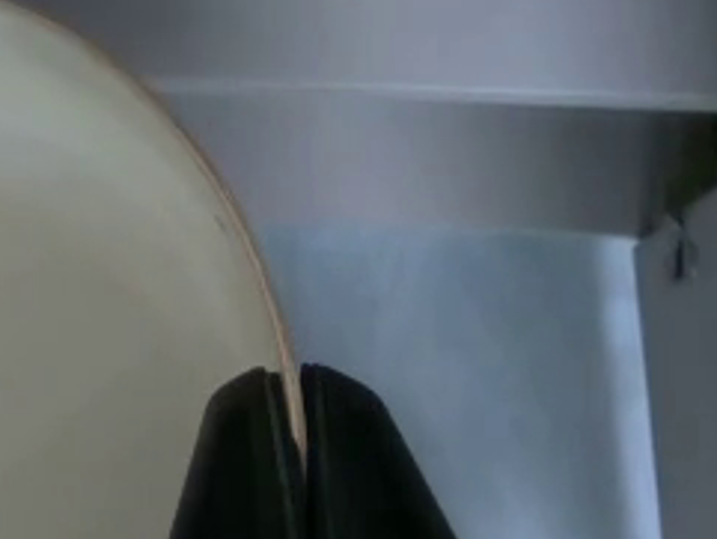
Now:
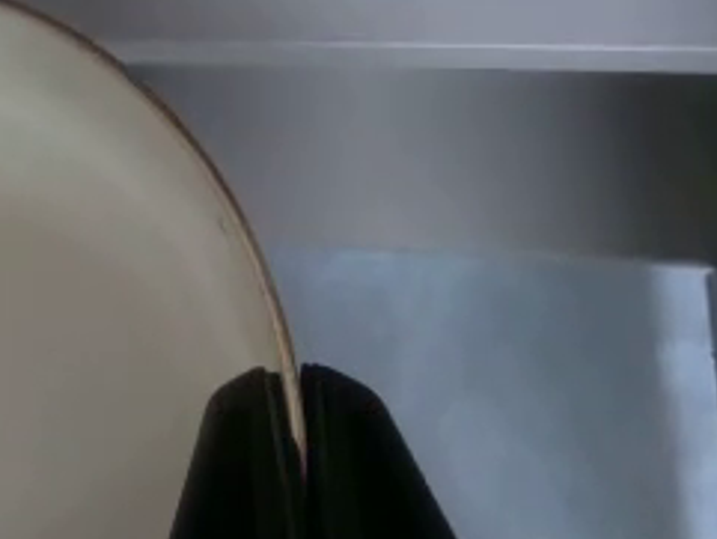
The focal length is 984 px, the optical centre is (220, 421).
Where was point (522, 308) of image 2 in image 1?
[484, 272]
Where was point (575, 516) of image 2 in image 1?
[528, 451]
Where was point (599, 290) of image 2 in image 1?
[550, 257]
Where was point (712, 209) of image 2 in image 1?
[635, 191]
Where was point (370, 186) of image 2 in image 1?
[353, 171]
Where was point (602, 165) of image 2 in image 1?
[546, 154]
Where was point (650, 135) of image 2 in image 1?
[585, 129]
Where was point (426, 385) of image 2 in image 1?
[402, 340]
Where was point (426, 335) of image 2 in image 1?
[402, 296]
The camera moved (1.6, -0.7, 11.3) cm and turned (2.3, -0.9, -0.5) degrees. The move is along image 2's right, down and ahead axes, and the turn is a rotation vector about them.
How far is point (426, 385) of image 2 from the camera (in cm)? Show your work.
Same point in image 1: (402, 340)
Lens distortion: small
Without the rotation = (402, 340) rotated by (-2.3, 0.9, 0.5) degrees = (418, 381)
Parallax in x = 418 - 426 = -8 px, too small to triangulate
Depth by eye ≈ 70.3 cm
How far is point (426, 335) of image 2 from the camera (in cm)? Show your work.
Same point in image 1: (402, 296)
Lens distortion: small
Without the rotation = (402, 296) rotated by (-2.3, 0.9, 0.5) degrees = (418, 337)
Parallax in x = 418 - 426 = -8 px, too small to triangulate
Depth by eye ≈ 70.3 cm
